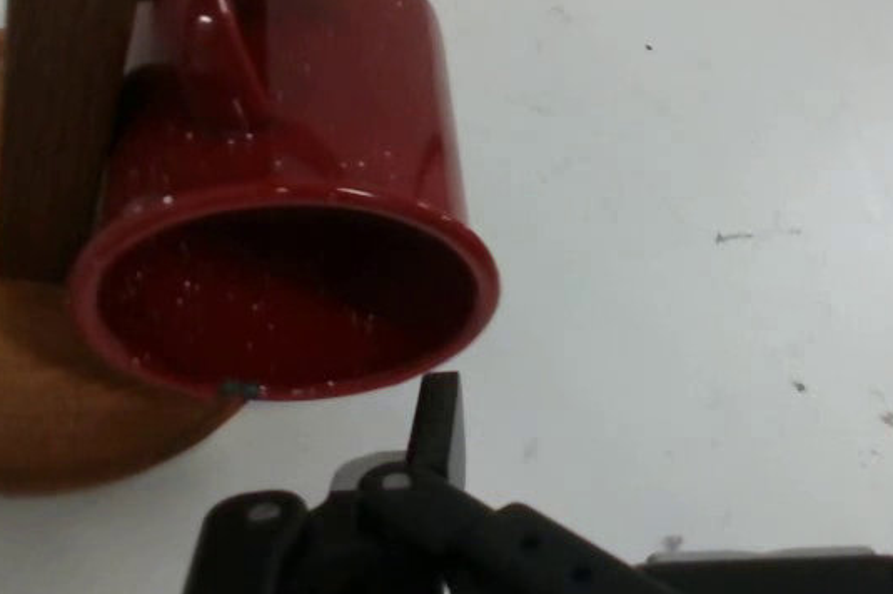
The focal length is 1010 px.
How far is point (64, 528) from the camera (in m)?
0.273
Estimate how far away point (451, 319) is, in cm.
26.4
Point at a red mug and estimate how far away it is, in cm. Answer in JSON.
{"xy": [282, 251], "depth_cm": 28.5}
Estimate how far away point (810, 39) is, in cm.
54.4
